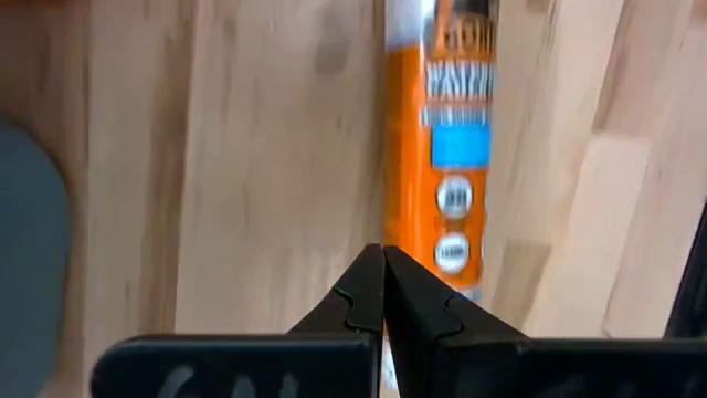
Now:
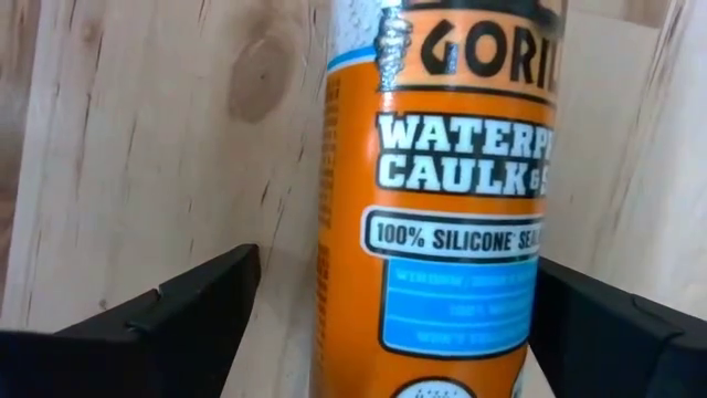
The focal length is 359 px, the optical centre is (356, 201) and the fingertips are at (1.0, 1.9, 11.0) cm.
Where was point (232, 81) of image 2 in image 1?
[318, 51]
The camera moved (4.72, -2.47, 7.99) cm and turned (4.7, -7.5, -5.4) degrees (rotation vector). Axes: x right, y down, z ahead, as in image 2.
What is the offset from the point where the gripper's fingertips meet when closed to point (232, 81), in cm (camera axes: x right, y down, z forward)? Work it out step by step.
In image 1: (318, 51)
Lens distortion: small
Corrected for the turn = (318, 51) rotated by (-4.7, 7.5, 5.4) degrees = (378, 84)
Parallax in x = 378 - 232 = 146 px
Pixels from centre = 378 - 356 = 22 px
Depth = (focal length * move right - pixels from centre * move ahead) / parallax = (359 * 4.72 - 22 * 7.99) / 146 = (1694.48 - 175.78) / 146 = 1518.7 / 146 = 10.4 cm
Right of the camera = (x - centre x) * depth / focal length = (232 - 356) * 10.4 / 359 = -3.6 cm
Down from the camera = (y - centre y) * depth / focal length = (81 - 201) * 10.4 / 359 = -3.5 cm
From the fingertips = (right, down, depth) - fingertips = (-3.6, -3.5, 10.4) - (1.0, 1.9, 11.0) = (-4.6, -5.4, -0.6) cm
Between the fingers? no
